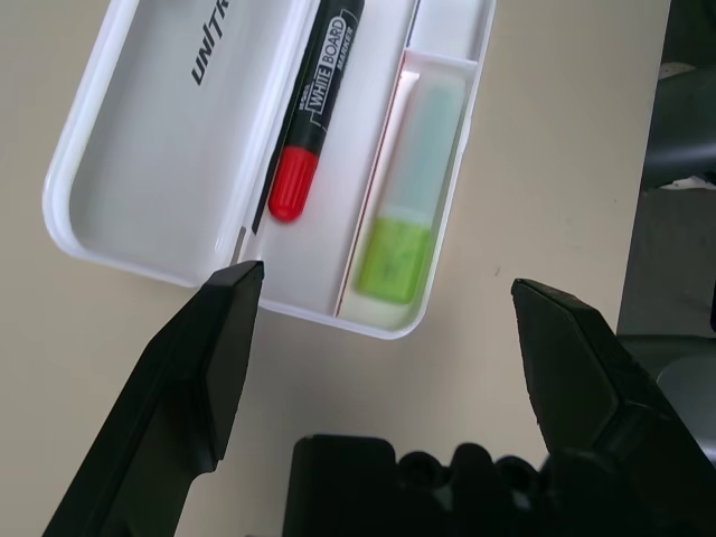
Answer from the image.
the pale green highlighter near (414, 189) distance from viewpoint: 204mm
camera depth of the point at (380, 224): 197mm
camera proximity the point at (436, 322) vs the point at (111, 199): the point at (111, 199)
